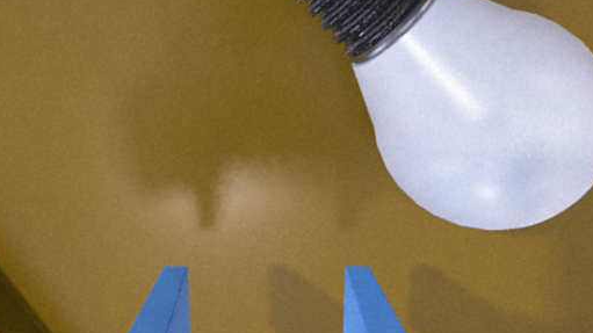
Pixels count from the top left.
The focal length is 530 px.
(1) Does the hand's line of travel pass the spot at pixel (395, 239) at a distance of 2 centimetres or less? True or false?
Solution: false
(2) What move in the plane perpendicular to the gripper's axis makes the tool tip face the bulb at pixel (458, 82) head-on in cm? Roughly is fine. Say it as you would aloud.
Solution: right by four centimetres, up by five centimetres
(3) How far do I shift left or right to line up with the spot at pixel (383, 275) in cm? Roughly is fine. Say it as you would aloud.
Solution: right by four centimetres
(4) In the end effector's frame, what displacement reaches the tray at pixel (214, 120) in cm? Roughly is fine. Say it as you would aloud.
Solution: left by one centimetre, up by four centimetres, forward by four centimetres
(5) Check whether the spot at pixel (353, 51) sits less than 3 centimetres away from the jaw tips. True or false?
Solution: false
(6) The spot at pixel (395, 239): how far in front of the fingers, along the direction the hand points in cm? Roughly is fine. Say it as you would aloud.
Solution: four centimetres
